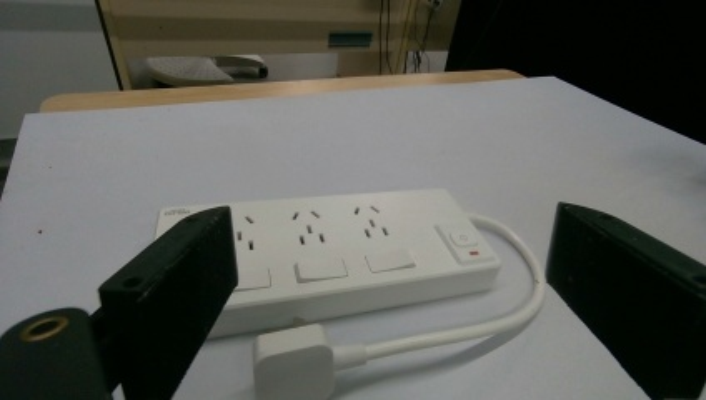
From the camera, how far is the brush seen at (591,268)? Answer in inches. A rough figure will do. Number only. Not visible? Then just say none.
none

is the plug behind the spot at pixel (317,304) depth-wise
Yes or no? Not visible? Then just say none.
No

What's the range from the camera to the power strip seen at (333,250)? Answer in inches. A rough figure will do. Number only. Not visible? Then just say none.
9

